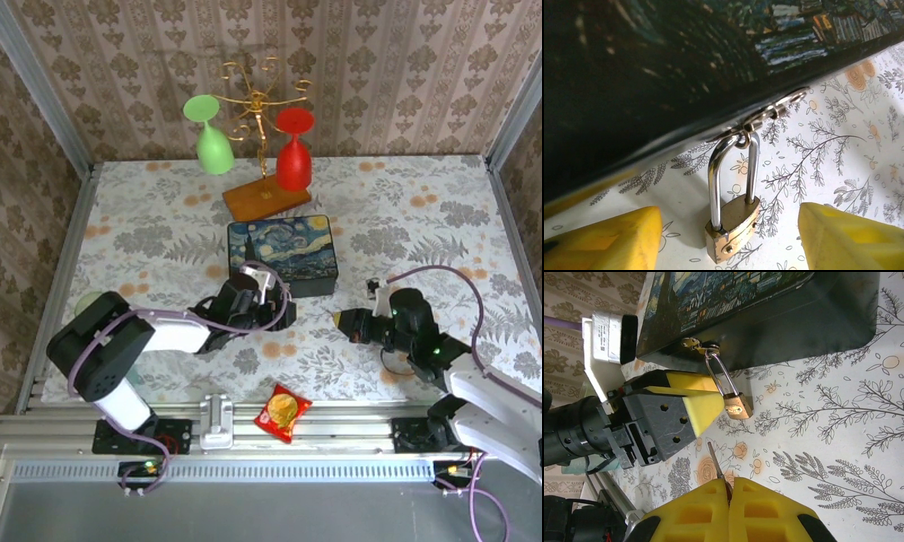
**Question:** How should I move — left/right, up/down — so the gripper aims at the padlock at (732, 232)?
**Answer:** 0.1cm to the right, 0.9cm down

